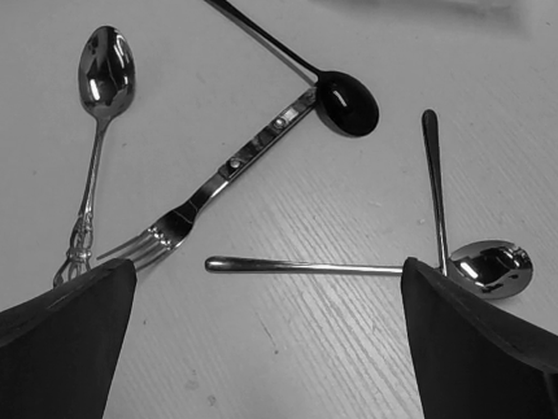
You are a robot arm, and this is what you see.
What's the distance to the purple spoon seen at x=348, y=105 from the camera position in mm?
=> 373 millimetres.
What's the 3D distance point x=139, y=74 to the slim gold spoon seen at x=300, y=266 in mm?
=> 197 millimetres.
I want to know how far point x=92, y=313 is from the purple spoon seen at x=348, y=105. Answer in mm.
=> 288 millimetres.
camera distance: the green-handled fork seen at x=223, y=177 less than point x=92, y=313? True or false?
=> False.
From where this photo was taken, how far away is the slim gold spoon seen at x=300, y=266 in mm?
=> 337 millimetres.
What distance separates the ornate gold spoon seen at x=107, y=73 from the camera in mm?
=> 372 millimetres.
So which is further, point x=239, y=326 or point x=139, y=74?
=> Point x=139, y=74.
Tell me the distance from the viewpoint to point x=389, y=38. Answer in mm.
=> 411 millimetres.
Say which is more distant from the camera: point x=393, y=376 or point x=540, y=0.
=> Point x=540, y=0.
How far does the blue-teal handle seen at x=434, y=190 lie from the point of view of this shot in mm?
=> 358 millimetres.
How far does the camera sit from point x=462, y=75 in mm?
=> 397 millimetres.
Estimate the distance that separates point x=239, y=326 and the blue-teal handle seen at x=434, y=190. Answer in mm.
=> 165 millimetres.
